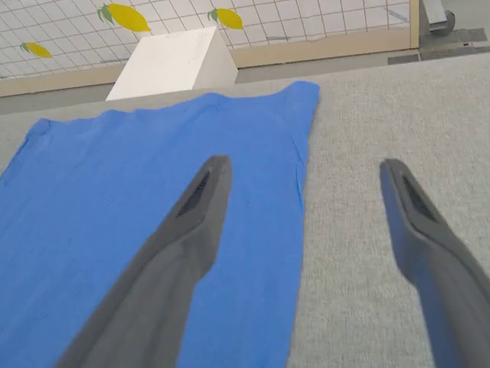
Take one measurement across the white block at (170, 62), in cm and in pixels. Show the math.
Actual size ≈ 26.4 cm
Edge pixels: (122, 70), (230, 54)
Size in pixels = √((230 − 122)² + (70 − 54)²) = 109 px
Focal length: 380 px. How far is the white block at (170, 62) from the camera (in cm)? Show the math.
Depth = focal length × actual size ÷ size in pixels = 380 × 26.4 ÷ 109 = 92.0 cm
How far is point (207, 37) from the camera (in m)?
0.906
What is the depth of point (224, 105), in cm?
40.8
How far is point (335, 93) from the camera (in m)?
0.382
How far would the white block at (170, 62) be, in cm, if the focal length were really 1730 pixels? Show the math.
Depth = focal length × actual size ÷ size in pixels = 1730 × 26.4 ÷ 109 = 419.0 cm
